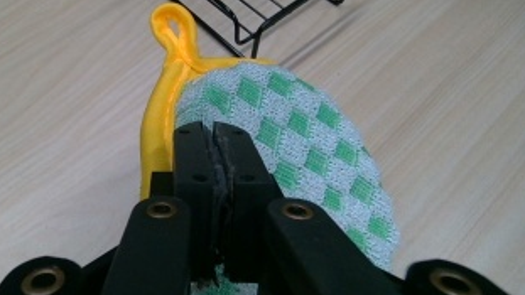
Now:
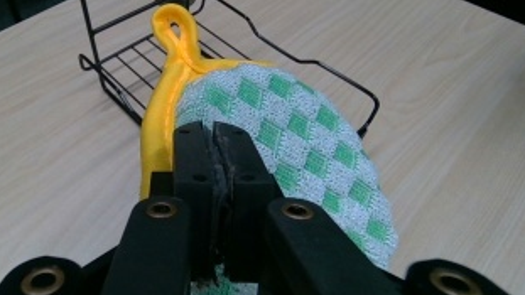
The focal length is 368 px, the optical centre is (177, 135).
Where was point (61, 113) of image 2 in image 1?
out of view
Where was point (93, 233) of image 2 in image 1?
[104, 62]
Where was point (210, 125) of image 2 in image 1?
moved
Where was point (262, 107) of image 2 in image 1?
moved
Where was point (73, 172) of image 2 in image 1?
[86, 17]
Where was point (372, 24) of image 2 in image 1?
out of view
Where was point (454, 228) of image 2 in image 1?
[436, 60]
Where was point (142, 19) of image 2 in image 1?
out of view
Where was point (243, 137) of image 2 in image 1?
on the gripper
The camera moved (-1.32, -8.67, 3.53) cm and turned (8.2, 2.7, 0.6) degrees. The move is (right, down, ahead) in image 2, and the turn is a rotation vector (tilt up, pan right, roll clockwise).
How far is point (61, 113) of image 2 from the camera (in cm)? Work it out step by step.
Same point in image 1: out of view, so can't triangulate
Estimated depth ≈ 33.2 cm
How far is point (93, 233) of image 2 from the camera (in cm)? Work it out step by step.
Same point in image 1: (104, 62)
Lens distortion: small
Corrected for the turn = (104, 62) rotated by (-8.2, -2.7, -0.6) degrees = (87, 116)
Shift in y = 116 - 233 = -117 px
Pixels from centre = 116 - 135 = -19 px
Depth = (focal length × move down - pixels from centre × move ahead) / shift = (368 × (-8.67) - (-19) × 3.53) / (-117) = (-3190.56 - (-67.07)) / (-117) = -3123.49 / (-117) = 26.7 cm
